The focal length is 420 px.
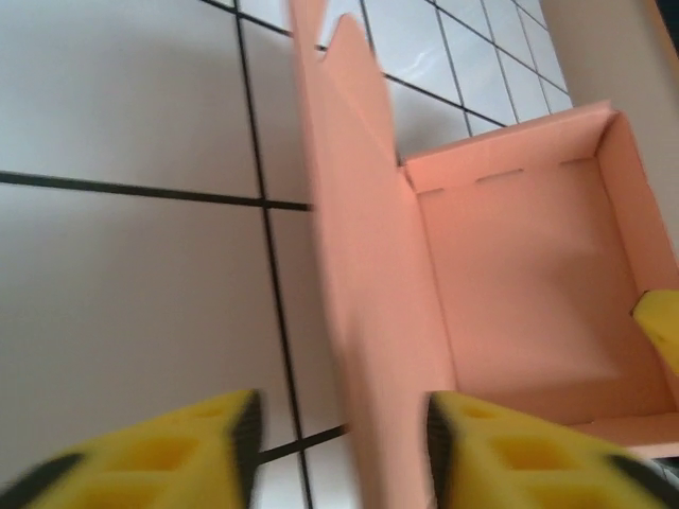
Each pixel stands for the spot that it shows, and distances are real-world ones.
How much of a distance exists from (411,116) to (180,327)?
20.7 cm

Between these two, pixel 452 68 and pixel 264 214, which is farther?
pixel 452 68

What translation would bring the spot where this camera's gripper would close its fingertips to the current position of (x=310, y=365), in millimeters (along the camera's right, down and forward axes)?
(-13, 11, 81)

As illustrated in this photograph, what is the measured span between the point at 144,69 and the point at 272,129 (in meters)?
0.058

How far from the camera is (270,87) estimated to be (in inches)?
8.05

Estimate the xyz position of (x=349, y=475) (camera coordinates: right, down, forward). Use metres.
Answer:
(0.005, 0.090, 0.173)

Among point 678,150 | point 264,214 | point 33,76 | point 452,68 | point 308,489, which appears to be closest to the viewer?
point 33,76

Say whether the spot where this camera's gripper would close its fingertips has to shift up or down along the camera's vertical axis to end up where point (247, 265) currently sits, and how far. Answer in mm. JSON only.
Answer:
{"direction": "up", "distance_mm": 31}

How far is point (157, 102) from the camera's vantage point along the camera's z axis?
0.164 m

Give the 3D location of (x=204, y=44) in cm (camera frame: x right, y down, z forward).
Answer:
(-6.0, -9.5, 18.6)

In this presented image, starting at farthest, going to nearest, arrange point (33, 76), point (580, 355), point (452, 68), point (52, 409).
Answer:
point (452, 68)
point (580, 355)
point (33, 76)
point (52, 409)

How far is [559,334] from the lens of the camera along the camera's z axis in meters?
0.219

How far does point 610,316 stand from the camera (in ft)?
0.700

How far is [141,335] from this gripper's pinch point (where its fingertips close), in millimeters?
79

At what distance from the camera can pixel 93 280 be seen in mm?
132

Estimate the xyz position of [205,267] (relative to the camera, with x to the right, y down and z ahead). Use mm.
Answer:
(-50, 4, 158)

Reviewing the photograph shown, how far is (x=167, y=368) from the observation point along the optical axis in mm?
139

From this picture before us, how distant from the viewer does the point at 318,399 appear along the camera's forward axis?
6.83 inches

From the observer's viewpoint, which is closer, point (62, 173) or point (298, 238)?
point (62, 173)

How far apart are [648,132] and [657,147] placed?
0.024 meters

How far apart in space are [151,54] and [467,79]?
0.897 feet

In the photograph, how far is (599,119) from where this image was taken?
8.01 inches

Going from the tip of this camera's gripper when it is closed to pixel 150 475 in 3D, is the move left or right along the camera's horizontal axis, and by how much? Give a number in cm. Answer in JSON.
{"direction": "left", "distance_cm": 2.7}

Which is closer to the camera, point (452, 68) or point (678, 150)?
point (452, 68)

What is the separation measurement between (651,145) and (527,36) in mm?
212

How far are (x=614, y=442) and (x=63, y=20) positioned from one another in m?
0.267

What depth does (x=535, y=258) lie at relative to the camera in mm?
231
